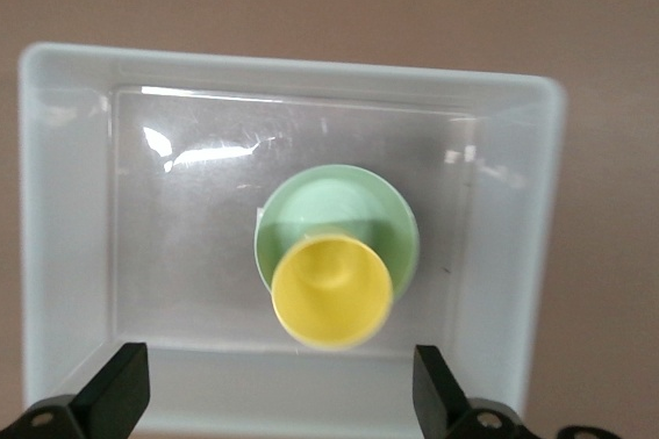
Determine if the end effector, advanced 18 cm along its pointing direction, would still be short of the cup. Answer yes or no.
no
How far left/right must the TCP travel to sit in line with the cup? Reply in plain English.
Roughly 4.1 cm right for the cup.
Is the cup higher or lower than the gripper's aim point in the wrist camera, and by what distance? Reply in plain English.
Around 2.6 cm up, I think.
